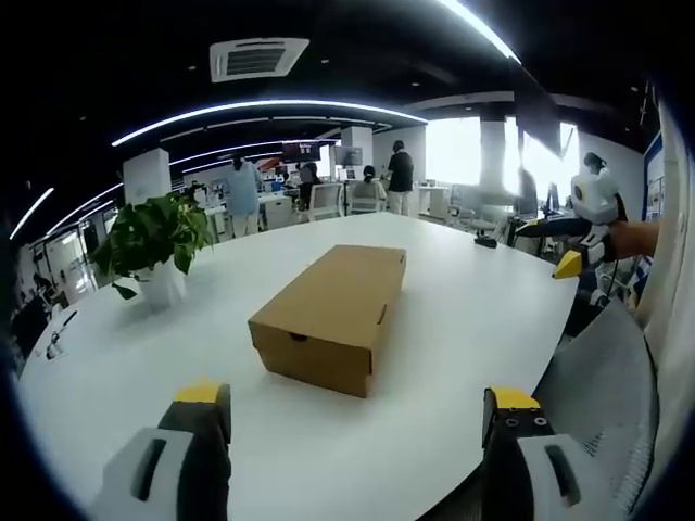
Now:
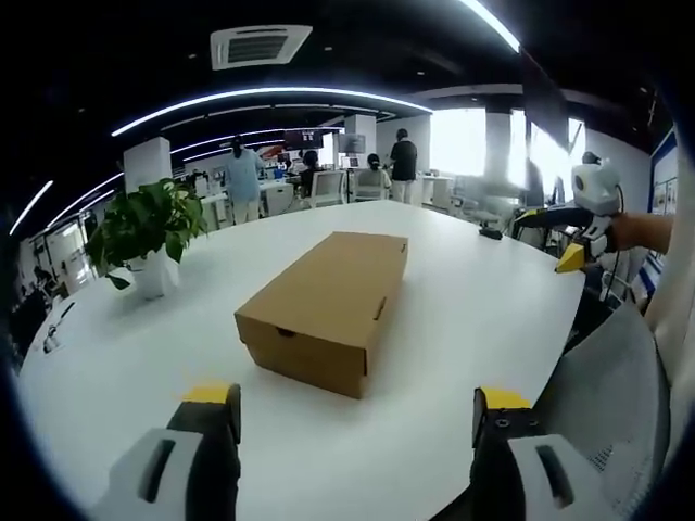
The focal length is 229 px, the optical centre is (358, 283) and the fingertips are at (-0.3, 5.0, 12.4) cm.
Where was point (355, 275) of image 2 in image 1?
[359, 284]
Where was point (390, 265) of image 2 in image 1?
[390, 275]
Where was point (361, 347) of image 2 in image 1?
[366, 348]
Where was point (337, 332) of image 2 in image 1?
[344, 336]
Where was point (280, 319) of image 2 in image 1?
[292, 325]
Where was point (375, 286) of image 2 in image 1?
[376, 294]
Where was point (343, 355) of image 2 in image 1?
[350, 356]
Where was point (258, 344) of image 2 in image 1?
[270, 350]
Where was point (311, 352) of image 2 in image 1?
[320, 355]
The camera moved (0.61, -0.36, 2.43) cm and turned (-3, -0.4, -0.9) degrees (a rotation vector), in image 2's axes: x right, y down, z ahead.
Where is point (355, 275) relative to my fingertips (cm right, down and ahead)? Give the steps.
Same point in image 1: (359, 284)
Lens distortion: small
Without the rotation = (359, 284) rotated by (3, 0.4, 0.9) degrees = (361, 272)
Shift in x = 361 - 355 = 6 px, too small to triangulate
Estimated depth ≈ 30.3 cm
Right of the camera = (x - centre x) × depth / focal length = (355 - 358) × 30.3 / 229 = -0.4 cm
Down from the camera = (y - centre y) × depth / focal length = (275 - 283) × 30.3 / 229 = -1.1 cm
Offset = (right, down, depth) - fingertips = (-0.4, -1.1, 30.3) - (-0.3, 5.0, 12.4) = (-0.1, -6.1, 17.9) cm
Is that point where the fingertips would close? no
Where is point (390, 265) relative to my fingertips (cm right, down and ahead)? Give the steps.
Same point in image 1: (390, 275)
Lens distortion: small
Without the rotation = (390, 275) rotated by (3, 0.4, 0.9) degrees = (392, 263)
Shift in x = 392 - 390 = 2 px, too small to triangulate
Estimated depth ≈ 32.6 cm
Right of the camera = (x - centre x) × depth / focal length = (390 - 358) × 32.6 / 229 = 4.6 cm
Down from the camera = (y - centre y) × depth / focal length = (265 - 283) × 32.6 / 229 = -2.6 cm
Offset = (right, down, depth) - fingertips = (4.6, -2.6, 32.6) - (-0.3, 5.0, 12.4) = (4.9, -7.6, 20.2) cm
Is that point where the fingertips would close? no
